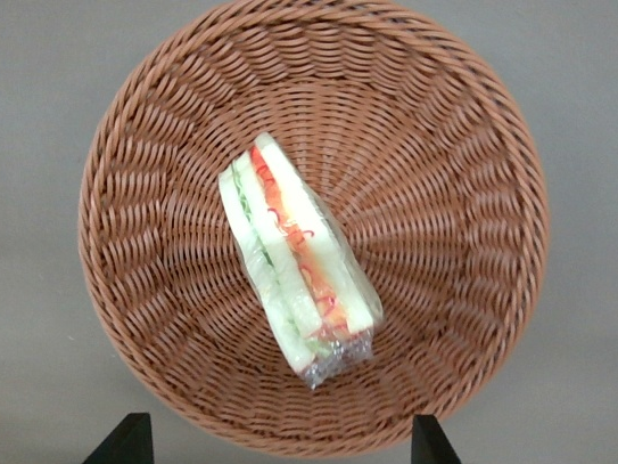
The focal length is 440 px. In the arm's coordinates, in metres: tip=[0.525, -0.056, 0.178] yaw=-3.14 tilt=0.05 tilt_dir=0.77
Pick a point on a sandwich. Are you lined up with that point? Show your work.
Sandwich: at (294, 262)
Going straight down, the gripper lands at: (296, 363)
Error right in the picture: about -0.002 m
Error up in the picture: about 0.047 m
Picture right, in the arm's axes = (cos(yaw), sin(yaw)) = (cos(-3.14), sin(-3.14)) = (-1.000, -0.002)
Picture up, in the arm's axes = (-sin(yaw), cos(yaw)) = (0.002, -1.000)
Move = error right * picture right + error up * picture up = -0.002 * (-1.000, -0.002) + 0.047 * (0.002, -1.000) = (0.002, -0.047) m
Target = tip + move = (0.525, -0.056) + (0.002, -0.047) = (0.527, -0.103) m
Length of the move = sqrt(0.002^2 + (-0.047)^2) = 0.047 m
Lined up (within 0.02 m)? 0.047 >= 0.02, so no
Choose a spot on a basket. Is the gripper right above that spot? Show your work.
Basket: at (463, 149)
Going straight down, the gripper lands at: (296, 363)
Error right in the picture: about 0.103 m
Error up in the picture: about 0.109 m
Picture right, in the arm's axes = (cos(yaw), sin(yaw)) = (cos(-3.14), sin(-3.14)) = (-1.000, -0.002)
Picture up, in the arm's axes = (-sin(yaw), cos(yaw)) = (0.002, -1.000)
Move = error right * picture right + error up * picture up = 0.103 * (-1.000, -0.002) + 0.109 * (0.002, -1.000) = (-0.103, -0.109) m
Target = tip + move = (0.525, -0.056) + (-0.103, -0.109) = (0.422, -0.165) m
Length of the move = sqrt((-0.103)^2 + (-0.109)^2) = 0.150 m
Lined up (within 0.02 m)? 0.150 >= 0.02, so no
